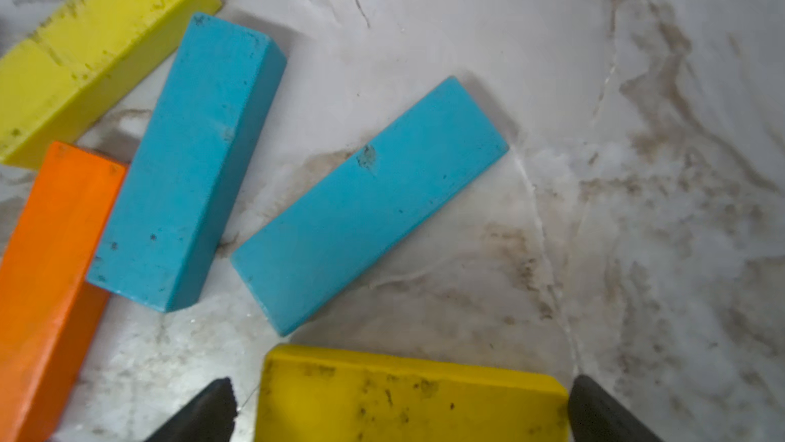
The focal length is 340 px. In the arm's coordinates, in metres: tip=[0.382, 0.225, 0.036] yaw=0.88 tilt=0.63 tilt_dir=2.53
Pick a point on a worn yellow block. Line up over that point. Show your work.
Worn yellow block: pixel (412, 439)
Going straight down, the gripper lands at: (404, 397)
Offset right in the image ≈ 0.003 m
Offset up in the image ≈ -0.009 m
Image right, in the arm's axes = (cos(yaw), sin(yaw)) = (cos(0.88), sin(0.88)) = (0.637, 0.771)
Image up, in the arm's axes = (-sin(yaw), cos(yaw)) = (-0.771, 0.637)
Move = offset right · image right + offset up · image up = 0.003 · (0.637, 0.771) + (-0.009) · (-0.771, 0.637) = (0.009, -0.003) m
Target = tip + move = (0.382, 0.225) + (0.009, -0.003) = (0.391, 0.222) m
Length of the move = √(0.009² + (-0.003)²) = 0.009 m
Lined up already (within 0.02 m)? 0.009 < 0.02, so yes
